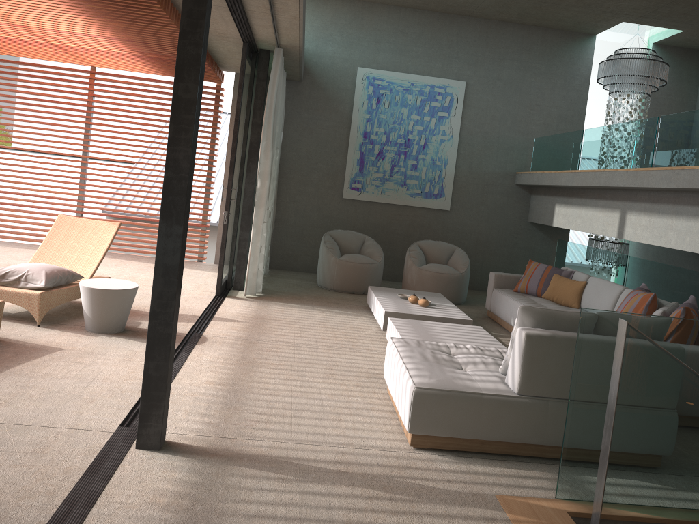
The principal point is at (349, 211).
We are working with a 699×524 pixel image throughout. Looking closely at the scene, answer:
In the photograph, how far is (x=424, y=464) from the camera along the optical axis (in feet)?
10.7

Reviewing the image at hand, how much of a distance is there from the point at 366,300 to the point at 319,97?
11.6ft

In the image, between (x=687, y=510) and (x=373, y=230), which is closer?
(x=687, y=510)

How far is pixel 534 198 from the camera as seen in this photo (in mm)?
9565

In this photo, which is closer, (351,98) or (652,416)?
(652,416)

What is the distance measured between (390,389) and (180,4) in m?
4.02

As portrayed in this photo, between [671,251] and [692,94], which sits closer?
[671,251]

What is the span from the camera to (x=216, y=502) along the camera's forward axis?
8.67 feet

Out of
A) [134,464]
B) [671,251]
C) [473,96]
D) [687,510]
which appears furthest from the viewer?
[473,96]

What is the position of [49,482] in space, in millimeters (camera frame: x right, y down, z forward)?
(-1332, 1205, 2678)

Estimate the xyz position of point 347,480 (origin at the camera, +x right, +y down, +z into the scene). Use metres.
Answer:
(-0.01, 1.33, 2.98)

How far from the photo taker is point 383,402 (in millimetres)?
4128

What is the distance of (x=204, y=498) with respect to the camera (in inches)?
105

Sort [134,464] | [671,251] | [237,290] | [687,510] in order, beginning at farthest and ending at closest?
[671,251] > [237,290] > [687,510] > [134,464]

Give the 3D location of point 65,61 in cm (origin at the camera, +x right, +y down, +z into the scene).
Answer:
(-418, -221, 888)

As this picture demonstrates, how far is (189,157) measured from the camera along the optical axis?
2.99 metres

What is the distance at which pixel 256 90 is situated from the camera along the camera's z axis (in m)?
7.29

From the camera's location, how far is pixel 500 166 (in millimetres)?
9659

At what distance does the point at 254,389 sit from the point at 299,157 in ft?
18.7

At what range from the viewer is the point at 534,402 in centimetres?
343

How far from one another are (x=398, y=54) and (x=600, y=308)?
506 cm

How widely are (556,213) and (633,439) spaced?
234 inches

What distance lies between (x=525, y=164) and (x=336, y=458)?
291 inches
